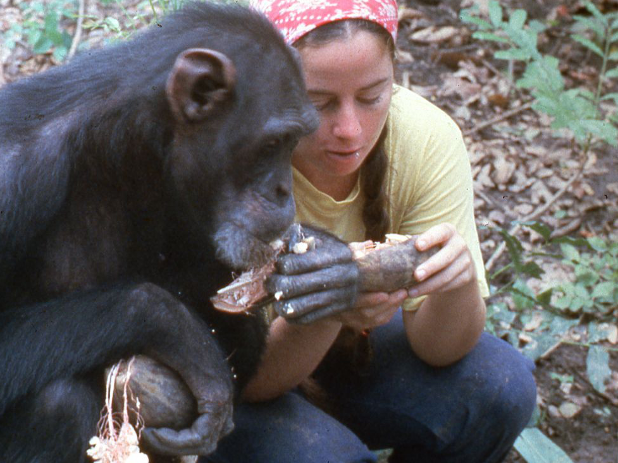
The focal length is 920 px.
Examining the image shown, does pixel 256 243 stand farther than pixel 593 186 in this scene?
No

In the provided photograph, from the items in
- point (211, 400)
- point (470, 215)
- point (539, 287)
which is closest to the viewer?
point (211, 400)

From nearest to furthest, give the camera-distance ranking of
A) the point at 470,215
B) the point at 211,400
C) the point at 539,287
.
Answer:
the point at 211,400
the point at 470,215
the point at 539,287

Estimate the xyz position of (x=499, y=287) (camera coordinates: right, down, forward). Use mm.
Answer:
(944, 279, 4586)

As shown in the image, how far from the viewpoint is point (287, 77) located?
8.16ft

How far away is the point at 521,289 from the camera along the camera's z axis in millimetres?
4019

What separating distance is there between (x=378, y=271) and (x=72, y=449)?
37.0 inches

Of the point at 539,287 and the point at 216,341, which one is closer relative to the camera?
the point at 216,341

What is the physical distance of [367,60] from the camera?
2620 millimetres

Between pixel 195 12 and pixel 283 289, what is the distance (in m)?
0.84

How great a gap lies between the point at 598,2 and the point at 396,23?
4211mm

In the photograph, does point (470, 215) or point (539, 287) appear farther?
point (539, 287)

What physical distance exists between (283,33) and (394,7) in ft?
1.29

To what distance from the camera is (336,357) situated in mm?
3178

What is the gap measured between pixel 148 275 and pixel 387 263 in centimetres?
74

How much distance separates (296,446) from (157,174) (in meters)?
0.94

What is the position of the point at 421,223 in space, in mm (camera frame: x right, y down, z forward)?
(370, -27, 3031)

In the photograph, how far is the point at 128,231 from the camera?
2676 mm

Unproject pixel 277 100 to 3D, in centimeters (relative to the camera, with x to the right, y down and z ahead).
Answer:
(-8, -35, 247)

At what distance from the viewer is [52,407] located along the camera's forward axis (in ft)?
7.93

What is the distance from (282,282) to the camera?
2351 mm

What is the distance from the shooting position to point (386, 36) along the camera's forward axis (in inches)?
107

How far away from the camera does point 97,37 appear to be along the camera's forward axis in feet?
16.9
